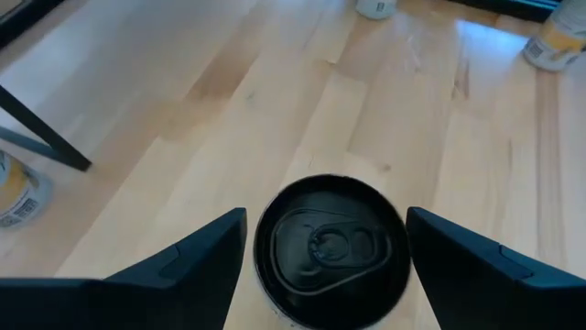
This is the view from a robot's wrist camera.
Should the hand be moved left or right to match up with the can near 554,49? right
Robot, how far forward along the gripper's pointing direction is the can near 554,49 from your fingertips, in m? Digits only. 0.279
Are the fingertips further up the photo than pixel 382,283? yes
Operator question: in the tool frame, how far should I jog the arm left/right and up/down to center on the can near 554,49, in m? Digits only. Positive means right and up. [0.295, 0.069]
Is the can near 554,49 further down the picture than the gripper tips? no
